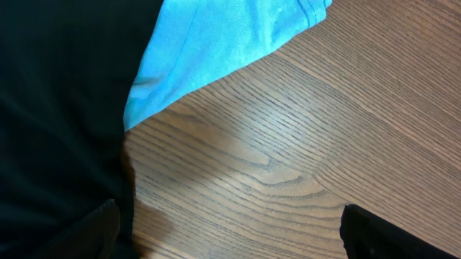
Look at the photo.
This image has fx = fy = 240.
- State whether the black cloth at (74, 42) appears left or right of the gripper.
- For the black cloth at (74, 42), it's left.
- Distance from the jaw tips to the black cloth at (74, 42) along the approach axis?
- Roughly 124mm.
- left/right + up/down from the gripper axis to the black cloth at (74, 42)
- Move 123mm left and 54mm up.
